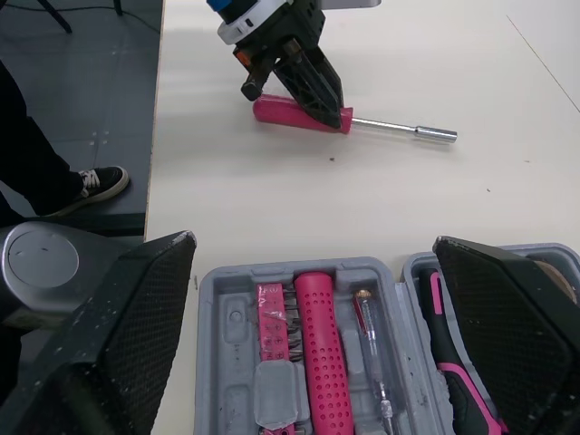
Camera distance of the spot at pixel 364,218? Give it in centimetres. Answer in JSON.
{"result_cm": 26.4}
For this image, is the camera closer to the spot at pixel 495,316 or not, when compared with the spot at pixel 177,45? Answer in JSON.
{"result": true}
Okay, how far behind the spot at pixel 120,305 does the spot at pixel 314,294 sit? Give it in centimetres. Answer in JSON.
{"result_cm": 15.4}
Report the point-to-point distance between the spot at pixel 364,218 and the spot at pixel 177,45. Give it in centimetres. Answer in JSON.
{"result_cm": 26.8}
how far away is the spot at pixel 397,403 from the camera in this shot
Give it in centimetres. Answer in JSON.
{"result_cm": 19.0}
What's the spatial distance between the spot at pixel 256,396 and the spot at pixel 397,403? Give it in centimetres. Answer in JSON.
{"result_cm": 7.6}
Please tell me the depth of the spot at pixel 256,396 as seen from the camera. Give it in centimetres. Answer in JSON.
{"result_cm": 18.7}
